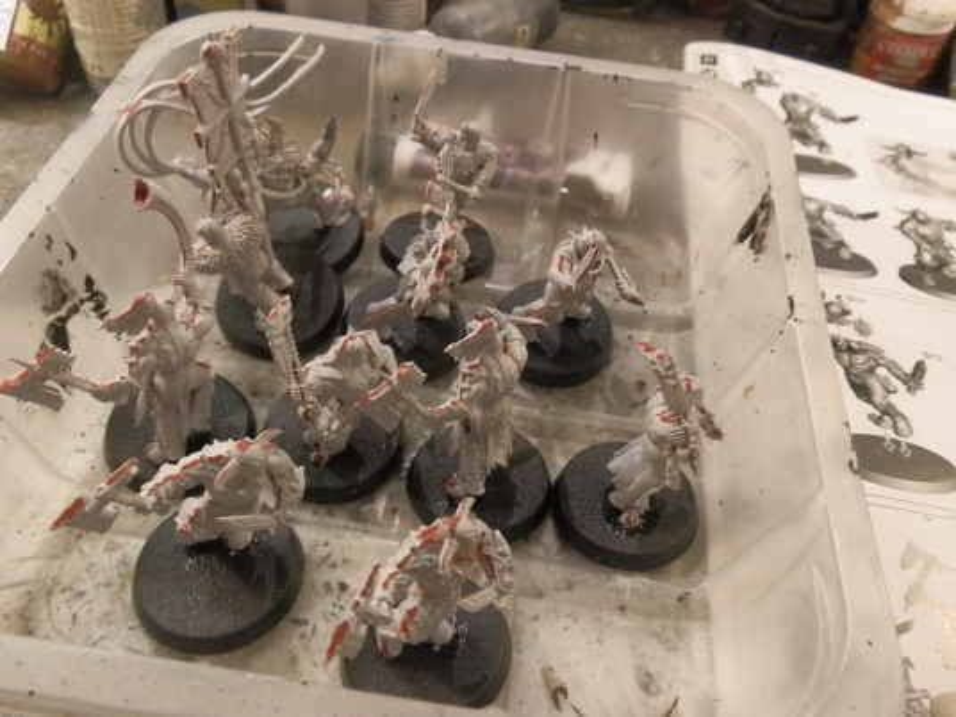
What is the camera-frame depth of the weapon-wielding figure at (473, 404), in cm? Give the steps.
Opposite edges: (476, 314), (476, 497)
True span across the line of sight ~ 3.5 cm
Span in pixels = 497 - 314 = 183 px
Focal length ~ 770 px
Distance = focal length * true span / span in pixels = 770 * 3.5 / 183 = 14.7 cm
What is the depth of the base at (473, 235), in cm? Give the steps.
Opposite edges: (380, 237), (495, 254)
True span across the line of sight ~ 3.2 cm
Span in pixels = sqrt((495 - 380)**2 + (254 - 237)**2) = 116 px
Distance = focal length * true span / span in pixels = 770 * 3.2 / 116 = 21.2 cm
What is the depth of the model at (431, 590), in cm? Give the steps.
Opposite edges: (465, 497), (464, 707)
True span across the line of sight ~ 3.6 cm
Span in pixels = sqrt((465 - 464)**2 + (707 - 497)**2) = 210 px
Distance = focal length * true span / span in pixels = 770 * 3.6 / 210 = 13.2 cm
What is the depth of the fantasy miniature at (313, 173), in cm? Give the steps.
Opposite edges: (261, 119), (341, 273)
True span across the line of sight ~ 4.6 cm
Span in pixels = sqrt((341 - 261)**2 + (273 - 119)**2) = 174 px
Distance = focal length * true span / span in pixels = 770 * 4.6 / 174 = 20.4 cm
